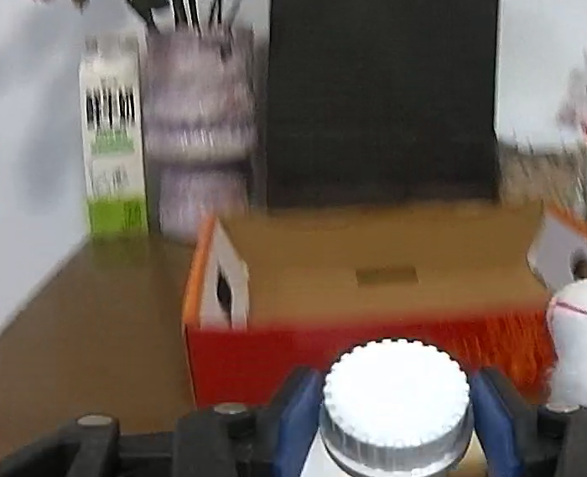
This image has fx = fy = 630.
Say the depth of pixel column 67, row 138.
81.8 cm.
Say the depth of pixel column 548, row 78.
75.1 cm.
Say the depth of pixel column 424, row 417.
12.7 cm.
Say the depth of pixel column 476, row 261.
59.6 cm.
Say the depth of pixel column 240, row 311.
50.3 cm.
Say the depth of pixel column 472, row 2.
61.9 cm.
